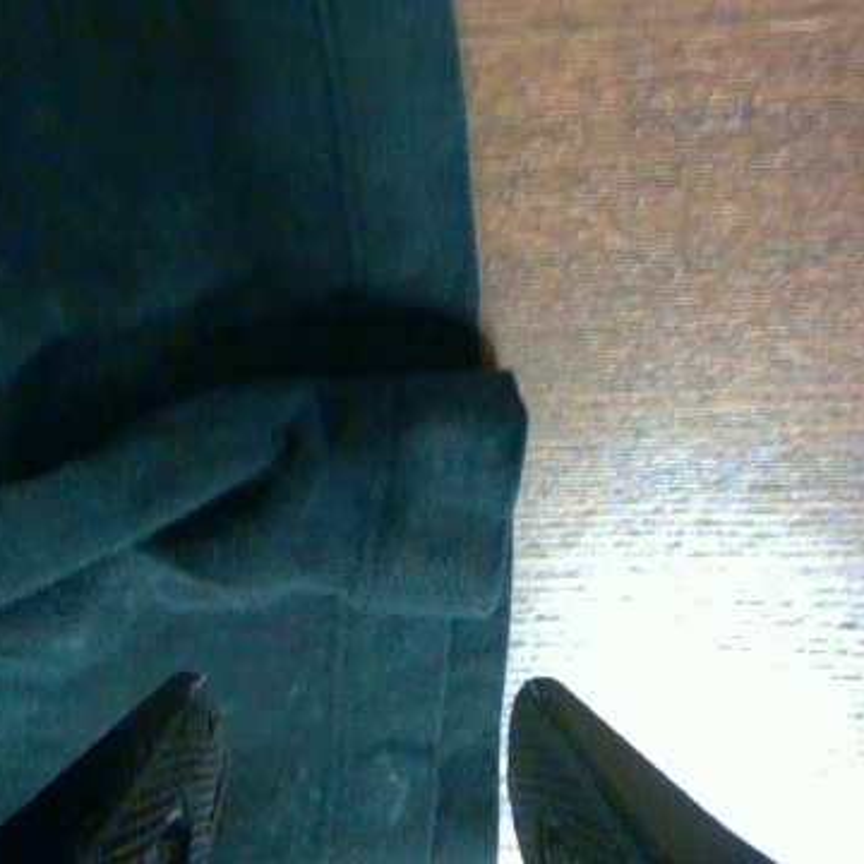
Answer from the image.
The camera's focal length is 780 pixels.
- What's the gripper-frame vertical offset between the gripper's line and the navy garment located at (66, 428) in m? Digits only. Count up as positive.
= 0.007
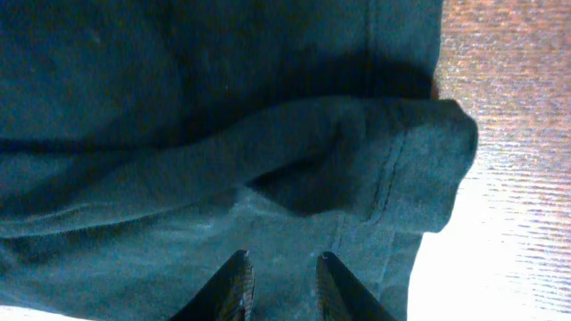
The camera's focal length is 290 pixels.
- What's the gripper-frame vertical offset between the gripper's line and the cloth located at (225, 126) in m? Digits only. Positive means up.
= 0.036
